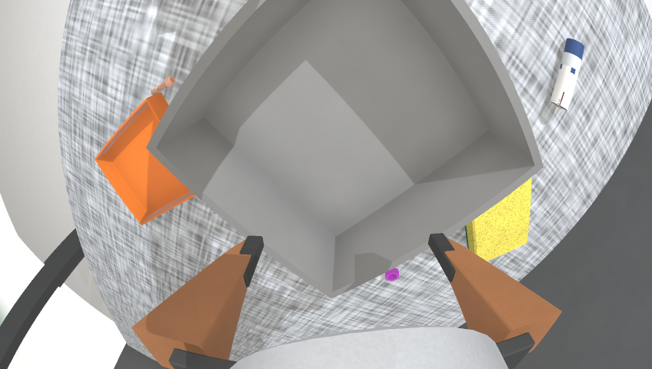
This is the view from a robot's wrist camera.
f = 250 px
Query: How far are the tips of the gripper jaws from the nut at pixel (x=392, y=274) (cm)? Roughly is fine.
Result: 20 centimeters
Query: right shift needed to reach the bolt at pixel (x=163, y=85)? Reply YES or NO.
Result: NO
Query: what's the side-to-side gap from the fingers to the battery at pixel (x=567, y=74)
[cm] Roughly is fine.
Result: right: 21 centimeters
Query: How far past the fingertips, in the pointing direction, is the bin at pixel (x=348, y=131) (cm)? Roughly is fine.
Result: 10 centimeters
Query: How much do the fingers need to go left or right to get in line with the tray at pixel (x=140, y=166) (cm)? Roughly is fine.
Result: left: 23 centimeters
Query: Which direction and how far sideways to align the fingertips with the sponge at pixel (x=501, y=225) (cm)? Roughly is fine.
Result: right: 17 centimeters
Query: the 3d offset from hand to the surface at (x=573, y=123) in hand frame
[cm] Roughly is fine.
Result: right: 26 centimeters, up: 7 centimeters, forward: 8 centimeters
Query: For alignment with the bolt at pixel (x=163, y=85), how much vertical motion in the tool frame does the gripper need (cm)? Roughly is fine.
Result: up: 9 centimeters
